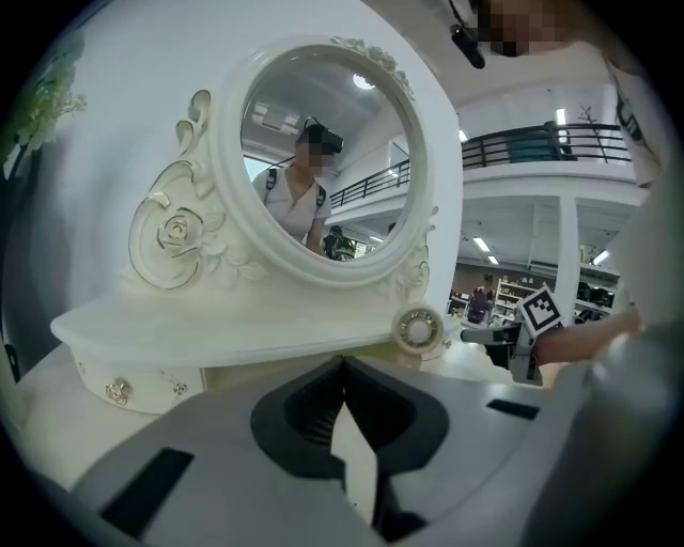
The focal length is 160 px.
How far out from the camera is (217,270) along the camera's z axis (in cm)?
19.8

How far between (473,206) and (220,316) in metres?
3.84

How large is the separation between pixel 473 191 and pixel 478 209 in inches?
25.96

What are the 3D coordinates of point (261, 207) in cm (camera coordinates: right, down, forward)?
(-11.8, -9.7, 20.9)

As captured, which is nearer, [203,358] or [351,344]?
[203,358]

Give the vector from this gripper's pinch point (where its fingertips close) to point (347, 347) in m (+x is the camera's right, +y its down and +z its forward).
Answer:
(-0.001, 0.044, 0.093)

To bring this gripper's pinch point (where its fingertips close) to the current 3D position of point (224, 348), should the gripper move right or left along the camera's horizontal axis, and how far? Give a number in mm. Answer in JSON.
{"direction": "left", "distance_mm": 121}

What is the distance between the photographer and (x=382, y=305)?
38.6 centimetres

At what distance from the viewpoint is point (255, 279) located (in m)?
0.23

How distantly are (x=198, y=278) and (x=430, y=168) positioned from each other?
1.997 feet

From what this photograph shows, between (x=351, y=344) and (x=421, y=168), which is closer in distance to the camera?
(x=351, y=344)

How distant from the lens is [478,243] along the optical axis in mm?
4112

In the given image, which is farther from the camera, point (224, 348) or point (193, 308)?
point (193, 308)

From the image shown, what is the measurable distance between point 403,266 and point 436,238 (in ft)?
0.77

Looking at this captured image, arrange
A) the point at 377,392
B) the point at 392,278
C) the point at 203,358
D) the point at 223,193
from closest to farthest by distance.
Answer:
the point at 377,392 < the point at 203,358 < the point at 223,193 < the point at 392,278

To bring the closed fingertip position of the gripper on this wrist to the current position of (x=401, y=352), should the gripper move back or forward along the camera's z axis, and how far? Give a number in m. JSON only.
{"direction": "forward", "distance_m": 0.111}

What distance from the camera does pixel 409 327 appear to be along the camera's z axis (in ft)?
0.67

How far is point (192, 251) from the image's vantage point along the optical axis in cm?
17.2

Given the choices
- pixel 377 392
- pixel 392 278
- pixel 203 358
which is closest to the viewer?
pixel 377 392

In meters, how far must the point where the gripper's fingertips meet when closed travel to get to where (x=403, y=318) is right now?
0.12

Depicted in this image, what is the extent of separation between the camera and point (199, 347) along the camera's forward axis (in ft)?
0.37

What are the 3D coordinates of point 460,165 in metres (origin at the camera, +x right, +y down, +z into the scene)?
(0.626, -0.587, 0.649)

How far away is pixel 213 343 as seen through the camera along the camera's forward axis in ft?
0.42

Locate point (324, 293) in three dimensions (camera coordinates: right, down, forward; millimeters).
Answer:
(-34, 35, 295)

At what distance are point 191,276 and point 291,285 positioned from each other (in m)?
0.15

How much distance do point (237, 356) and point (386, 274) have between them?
1.031ft

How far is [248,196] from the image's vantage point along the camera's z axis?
196mm
